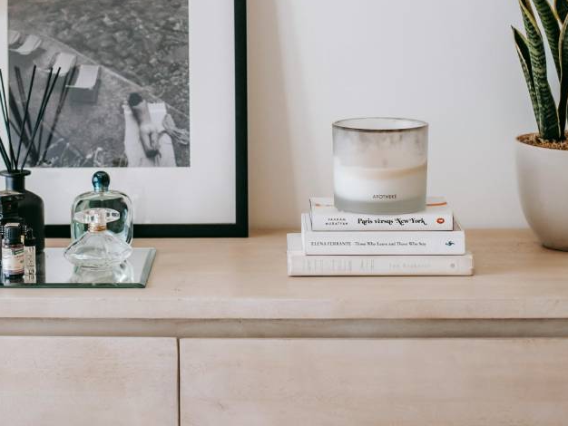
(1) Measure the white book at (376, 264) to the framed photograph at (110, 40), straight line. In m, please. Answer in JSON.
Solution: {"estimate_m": 0.51}
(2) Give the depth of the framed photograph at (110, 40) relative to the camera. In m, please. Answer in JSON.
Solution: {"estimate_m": 1.92}
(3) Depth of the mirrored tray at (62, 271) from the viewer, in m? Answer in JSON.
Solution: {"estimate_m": 1.76}
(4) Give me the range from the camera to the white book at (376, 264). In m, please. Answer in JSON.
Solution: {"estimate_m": 1.72}
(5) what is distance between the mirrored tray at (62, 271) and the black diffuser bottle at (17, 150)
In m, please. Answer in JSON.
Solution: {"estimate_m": 0.26}
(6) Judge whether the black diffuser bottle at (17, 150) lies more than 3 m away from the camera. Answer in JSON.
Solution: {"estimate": false}
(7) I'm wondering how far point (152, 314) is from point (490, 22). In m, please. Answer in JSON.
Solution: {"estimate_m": 0.67}
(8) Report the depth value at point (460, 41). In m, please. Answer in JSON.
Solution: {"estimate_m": 1.93}
